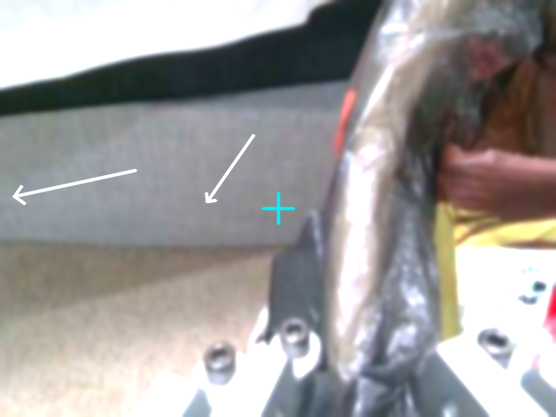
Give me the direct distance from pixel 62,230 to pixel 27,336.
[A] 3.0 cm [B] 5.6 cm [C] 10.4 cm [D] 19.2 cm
[C]

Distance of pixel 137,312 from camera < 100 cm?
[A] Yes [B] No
[A]

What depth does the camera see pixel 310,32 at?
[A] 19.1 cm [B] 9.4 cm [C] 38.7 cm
[C]

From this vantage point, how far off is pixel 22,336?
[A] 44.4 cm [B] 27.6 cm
[A]

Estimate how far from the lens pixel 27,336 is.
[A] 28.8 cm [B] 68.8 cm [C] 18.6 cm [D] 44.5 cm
[D]

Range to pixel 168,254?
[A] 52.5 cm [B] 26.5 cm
[A]

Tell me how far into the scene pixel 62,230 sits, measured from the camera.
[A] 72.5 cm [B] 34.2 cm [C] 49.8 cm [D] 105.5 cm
[C]

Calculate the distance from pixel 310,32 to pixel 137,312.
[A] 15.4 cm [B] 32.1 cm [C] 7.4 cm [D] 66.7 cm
[B]

